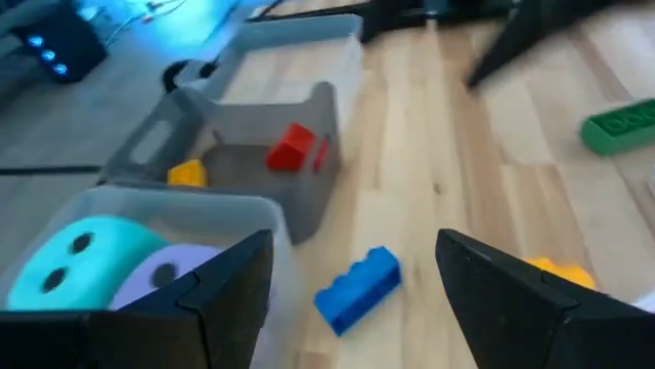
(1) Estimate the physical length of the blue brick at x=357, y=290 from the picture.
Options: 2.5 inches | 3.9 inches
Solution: 2.5 inches
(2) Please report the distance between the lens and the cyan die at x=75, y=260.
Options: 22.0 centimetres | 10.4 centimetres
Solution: 22.0 centimetres
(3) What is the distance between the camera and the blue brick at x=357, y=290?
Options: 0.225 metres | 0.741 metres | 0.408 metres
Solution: 0.225 metres
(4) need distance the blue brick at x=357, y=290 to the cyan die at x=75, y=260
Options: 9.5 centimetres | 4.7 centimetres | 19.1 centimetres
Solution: 19.1 centimetres
